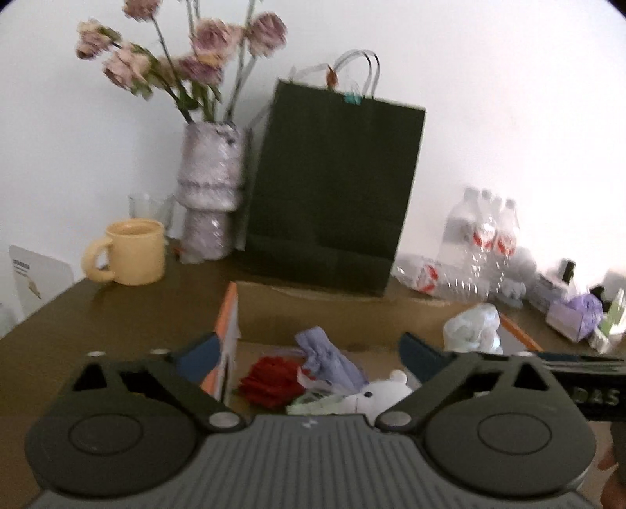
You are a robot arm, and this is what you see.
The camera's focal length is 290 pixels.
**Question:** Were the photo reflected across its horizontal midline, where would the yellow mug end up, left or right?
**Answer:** left

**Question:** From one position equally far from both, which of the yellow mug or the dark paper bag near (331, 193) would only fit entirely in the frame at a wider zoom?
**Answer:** the dark paper bag

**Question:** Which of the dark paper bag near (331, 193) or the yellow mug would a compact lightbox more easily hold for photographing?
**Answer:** the yellow mug

